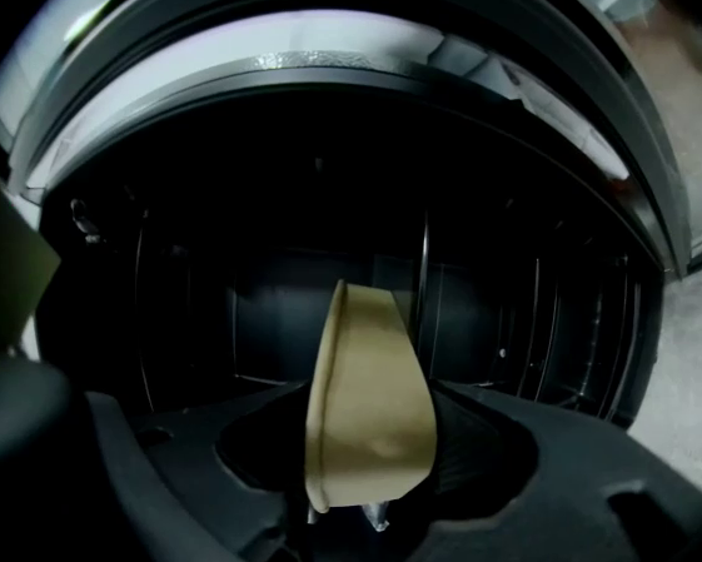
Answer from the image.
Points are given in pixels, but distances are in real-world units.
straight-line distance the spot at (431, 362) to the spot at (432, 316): 9 cm.
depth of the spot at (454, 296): 32 cm.
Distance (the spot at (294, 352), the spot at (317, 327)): 7 cm.
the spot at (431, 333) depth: 33 cm.
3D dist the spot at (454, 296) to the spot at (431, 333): 9 cm.
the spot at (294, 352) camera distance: 33 cm.
